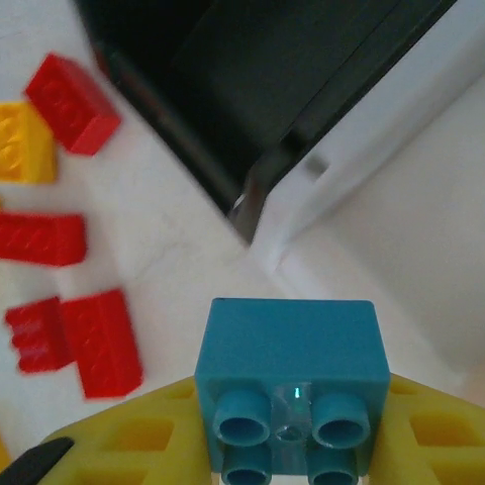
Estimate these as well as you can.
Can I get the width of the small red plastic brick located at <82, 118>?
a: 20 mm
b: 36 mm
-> b: 36 mm
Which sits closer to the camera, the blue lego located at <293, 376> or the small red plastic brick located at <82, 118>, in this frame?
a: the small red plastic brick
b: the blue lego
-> b: the blue lego
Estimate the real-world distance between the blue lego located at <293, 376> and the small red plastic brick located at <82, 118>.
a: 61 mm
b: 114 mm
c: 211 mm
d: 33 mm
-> c: 211 mm
